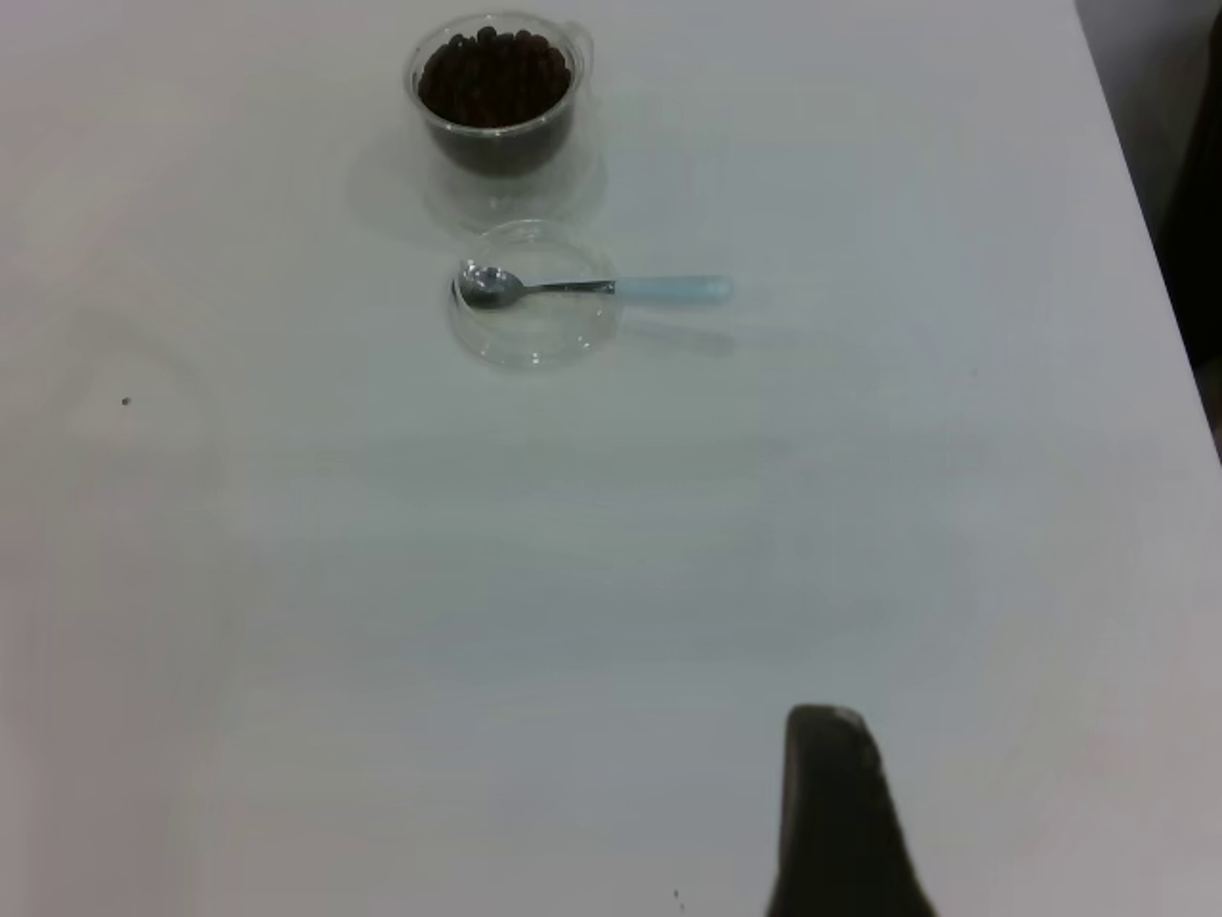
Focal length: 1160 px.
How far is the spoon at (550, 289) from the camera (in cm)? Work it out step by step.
True span ≈ 13.6 cm
Edge pixels: (456, 284), (723, 300)
Span in the image = √((723 - 456)² + (300 - 284)²) = 267 px
Distance = focal length · true span / span in the image = 1160 · 13.6 / 267 = 59.1 cm
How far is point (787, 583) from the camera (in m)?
0.51
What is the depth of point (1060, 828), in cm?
45.0
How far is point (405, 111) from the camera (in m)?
0.66
